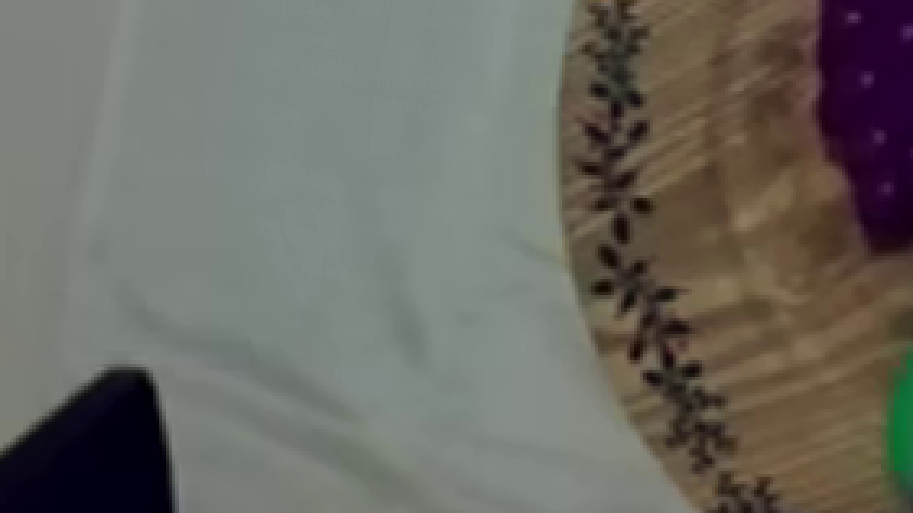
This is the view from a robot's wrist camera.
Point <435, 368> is 0.00 metres above the table.
